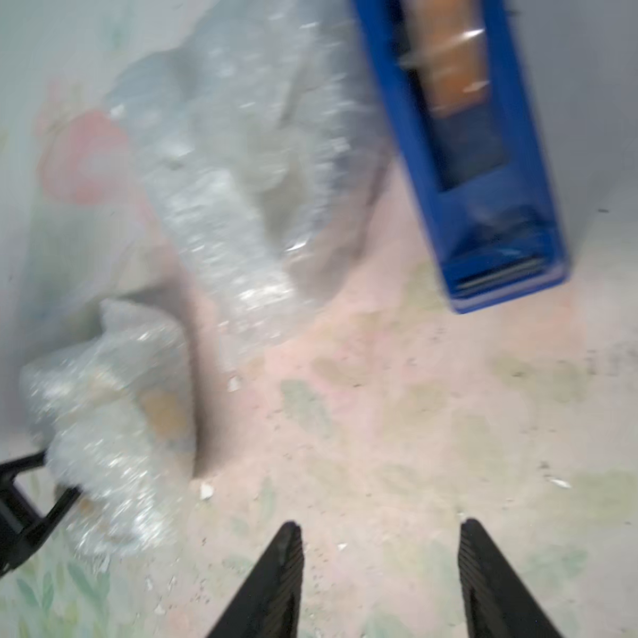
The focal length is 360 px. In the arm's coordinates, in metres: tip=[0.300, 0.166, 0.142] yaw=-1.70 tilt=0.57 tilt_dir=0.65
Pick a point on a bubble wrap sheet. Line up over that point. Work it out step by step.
Bubble wrap sheet: at (108, 393)
Where the gripper would land: (459, 402)
Gap right in the picture ≈ -0.226 m
Gap up in the picture ≈ -0.005 m, after correcting for the viewing angle (in raw pixels, the point is above the landing spot)
Picture right, in the arm's axes = (cos(yaw), sin(yaw)) = (cos(-1.70), sin(-1.70)) = (-0.129, -0.992)
Picture up, in the arm's axes = (-sin(yaw), cos(yaw)) = (0.992, -0.129)
Move = gap right × picture right + gap up × picture up = -0.226 × (-0.129, -0.992) + (-0.005) × (0.992, -0.129) = (0.024, 0.225) m
Goal = tip + move = (0.300, 0.166) + (0.024, 0.225) = (0.324, 0.391) m
Distance to move = √(0.024² + 0.225²) = 0.226 m
Lined up already (within 0.02 m)? 0.226 ≥ 0.02, so no
